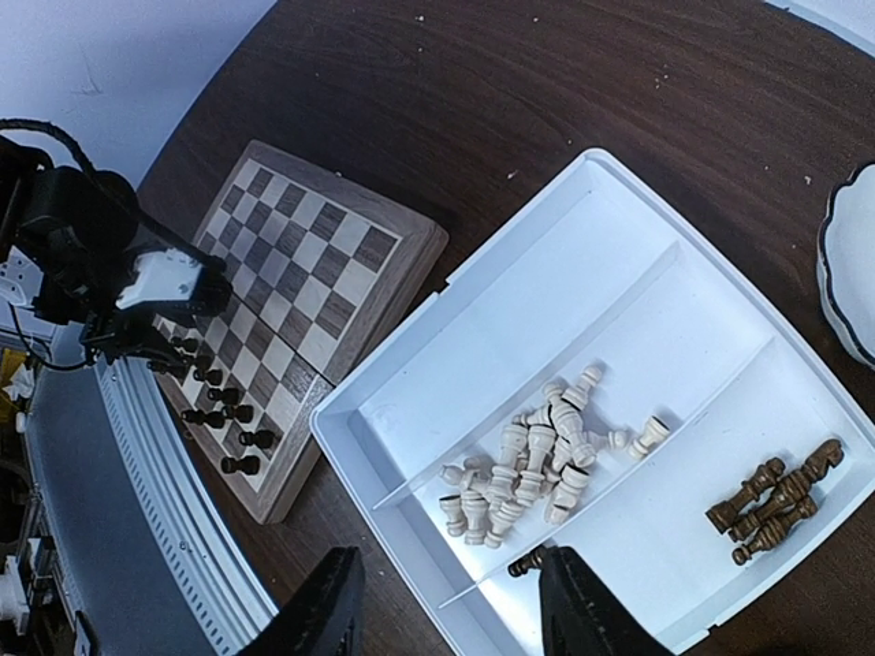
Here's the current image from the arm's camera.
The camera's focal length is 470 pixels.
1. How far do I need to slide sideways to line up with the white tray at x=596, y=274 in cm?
9.8 to the right
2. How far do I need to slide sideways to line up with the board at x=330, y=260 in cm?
9.5 to the left
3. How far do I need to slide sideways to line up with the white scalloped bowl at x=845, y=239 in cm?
23.0 to the right
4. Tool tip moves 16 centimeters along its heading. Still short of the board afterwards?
yes
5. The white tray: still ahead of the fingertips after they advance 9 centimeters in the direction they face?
yes
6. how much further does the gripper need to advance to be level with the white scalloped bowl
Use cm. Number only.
13.7
